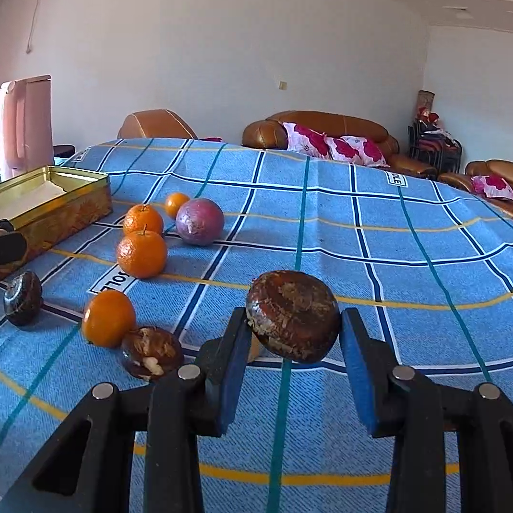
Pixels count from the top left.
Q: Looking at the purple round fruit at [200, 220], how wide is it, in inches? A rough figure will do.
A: 2 in
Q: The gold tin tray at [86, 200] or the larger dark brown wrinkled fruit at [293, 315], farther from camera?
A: The gold tin tray
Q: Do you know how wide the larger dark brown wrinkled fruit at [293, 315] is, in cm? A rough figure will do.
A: 4 cm
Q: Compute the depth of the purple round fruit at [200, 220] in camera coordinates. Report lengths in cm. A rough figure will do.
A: 28 cm
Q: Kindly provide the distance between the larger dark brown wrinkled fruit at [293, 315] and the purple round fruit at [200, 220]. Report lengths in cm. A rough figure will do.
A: 20 cm
